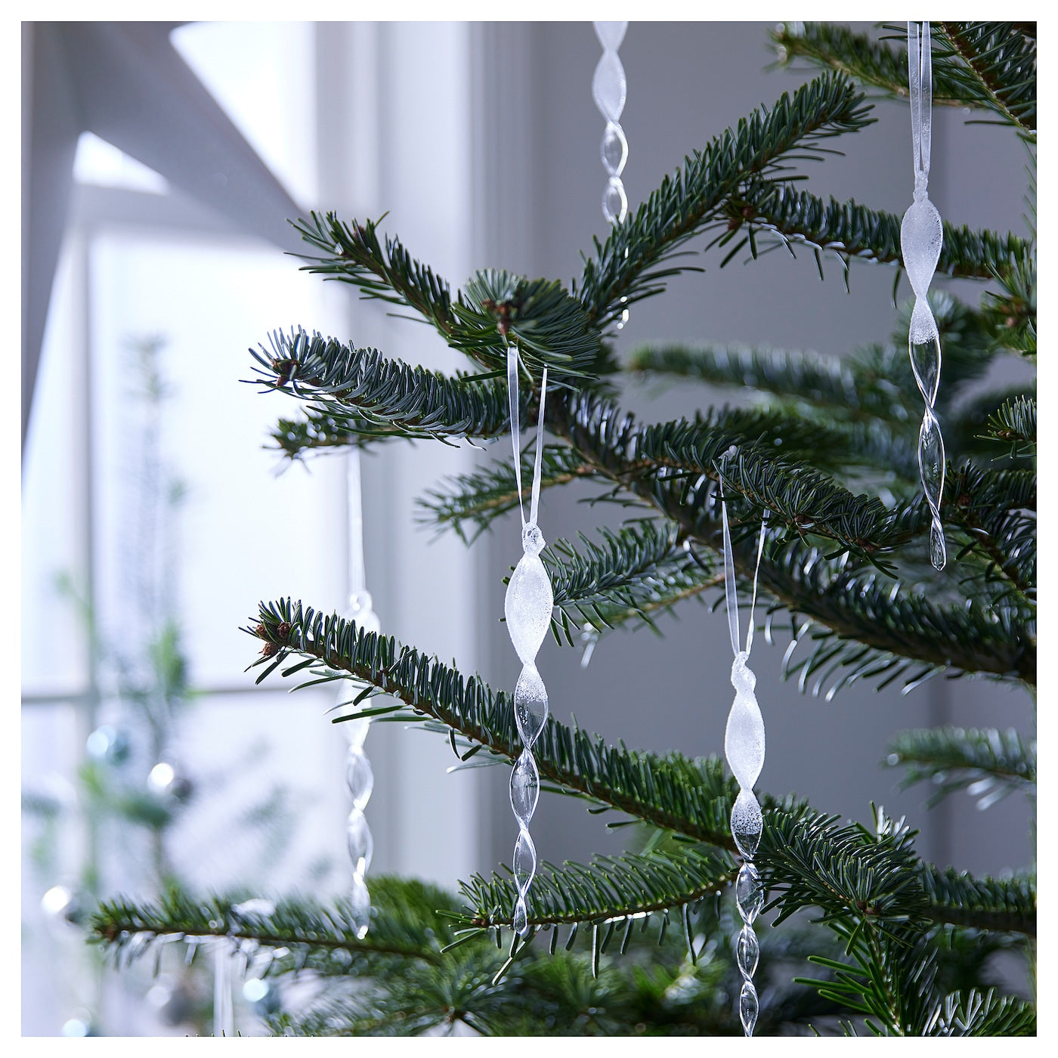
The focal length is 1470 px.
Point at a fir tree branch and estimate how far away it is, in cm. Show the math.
Pixel: (557, 748)
Opposite edges: (261, 621), (1012, 928)
Size in the image = √((1012 − 261)² + (928 − 621)²) = 811 px
Physical size ≈ 31.0 cm
Depth = focal length × physical size / size in the image = 1470 × 31.0 / 811 = 56.2 cm
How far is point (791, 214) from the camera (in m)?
0.604
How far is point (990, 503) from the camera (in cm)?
59.4
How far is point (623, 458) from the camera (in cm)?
62.3
